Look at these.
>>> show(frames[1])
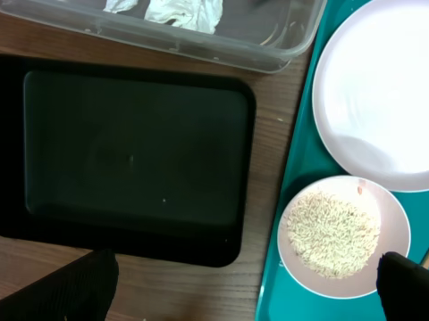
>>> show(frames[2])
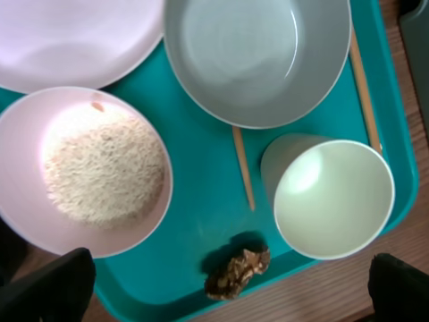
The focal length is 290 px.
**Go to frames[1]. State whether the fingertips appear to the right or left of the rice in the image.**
left

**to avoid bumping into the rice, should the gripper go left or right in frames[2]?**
right

